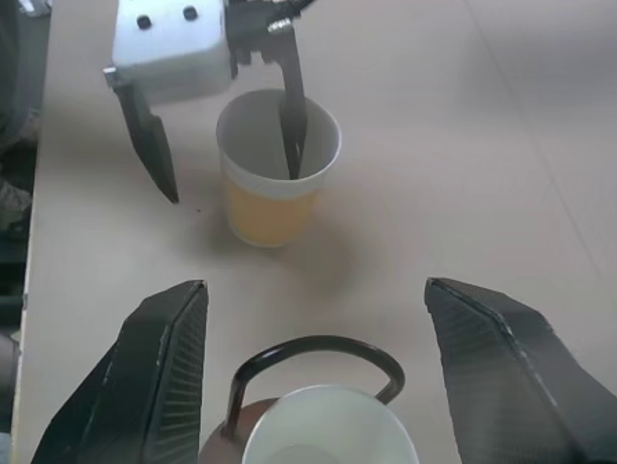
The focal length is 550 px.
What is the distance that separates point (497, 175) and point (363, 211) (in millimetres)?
120

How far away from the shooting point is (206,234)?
0.365m

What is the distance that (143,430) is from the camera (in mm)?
60

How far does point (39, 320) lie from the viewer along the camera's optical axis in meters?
0.319

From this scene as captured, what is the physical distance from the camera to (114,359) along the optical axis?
69mm

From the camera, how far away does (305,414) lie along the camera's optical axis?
254mm

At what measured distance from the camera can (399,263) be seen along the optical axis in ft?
1.239

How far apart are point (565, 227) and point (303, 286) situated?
208 mm

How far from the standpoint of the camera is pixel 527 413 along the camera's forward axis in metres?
0.069

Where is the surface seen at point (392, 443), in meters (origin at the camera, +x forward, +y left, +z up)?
(0.227, -0.035, -0.088)

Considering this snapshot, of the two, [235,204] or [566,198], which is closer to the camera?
[235,204]

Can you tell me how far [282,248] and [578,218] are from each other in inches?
9.06

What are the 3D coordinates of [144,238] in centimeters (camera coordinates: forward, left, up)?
(35.8, 11.0, -0.5)

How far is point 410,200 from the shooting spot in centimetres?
40.8

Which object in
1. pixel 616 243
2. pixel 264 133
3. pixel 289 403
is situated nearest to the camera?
pixel 289 403

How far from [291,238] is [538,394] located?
0.302 metres

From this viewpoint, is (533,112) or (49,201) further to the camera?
(533,112)

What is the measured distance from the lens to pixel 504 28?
537 millimetres

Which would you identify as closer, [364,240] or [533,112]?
[364,240]

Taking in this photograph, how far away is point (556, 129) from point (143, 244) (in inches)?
13.85

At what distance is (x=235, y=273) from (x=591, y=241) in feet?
0.866

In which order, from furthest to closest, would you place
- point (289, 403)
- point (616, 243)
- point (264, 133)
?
point (616, 243)
point (264, 133)
point (289, 403)

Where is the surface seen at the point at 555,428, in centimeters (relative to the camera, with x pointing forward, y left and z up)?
(6.4, -2.8, -2.3)
